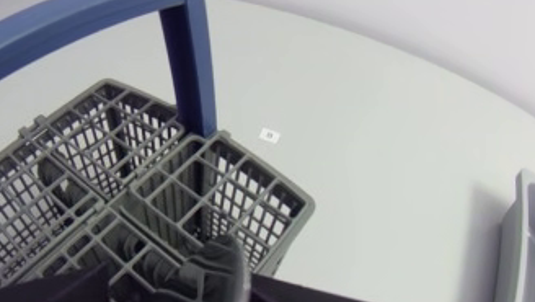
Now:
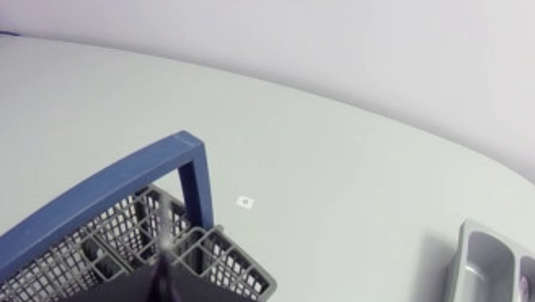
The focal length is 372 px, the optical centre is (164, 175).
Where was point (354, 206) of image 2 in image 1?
[395, 148]
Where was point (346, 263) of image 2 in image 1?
[392, 213]
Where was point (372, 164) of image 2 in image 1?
[410, 104]
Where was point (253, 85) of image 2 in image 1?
[271, 16]
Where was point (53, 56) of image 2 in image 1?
out of view
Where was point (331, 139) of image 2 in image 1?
[363, 74]
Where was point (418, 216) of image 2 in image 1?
[464, 165]
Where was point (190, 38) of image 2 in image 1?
out of view
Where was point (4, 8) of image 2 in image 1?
out of view
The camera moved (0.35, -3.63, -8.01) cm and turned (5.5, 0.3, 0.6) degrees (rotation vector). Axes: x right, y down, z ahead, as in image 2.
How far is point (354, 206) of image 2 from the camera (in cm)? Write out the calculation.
Match in image 1: (395, 148)
Lens distortion: too large to triangulate
Estimated depth ≈ 41.2 cm
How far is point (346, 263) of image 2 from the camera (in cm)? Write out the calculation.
Match in image 1: (392, 213)
Lens distortion: too large to triangulate
Estimated depth ≈ 36.0 cm
